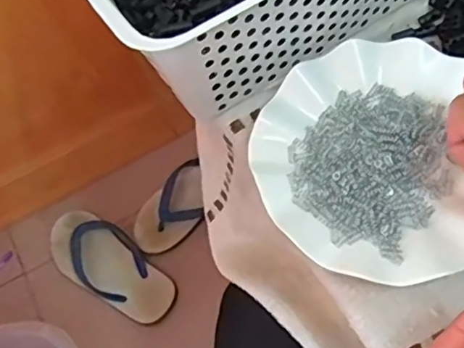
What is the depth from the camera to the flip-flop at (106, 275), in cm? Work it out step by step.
Edge pixels: (52, 226), (173, 304)
Physical span across the line of sight ≈ 22.4 cm
Apparent span = √((173 − 52)² + (304 − 226)²) = 144 px
Focal length ≈ 570 px
Depth = focal length × physical span ÷ apparent span = 570 × 22.4 ÷ 144 = 88.7 cm
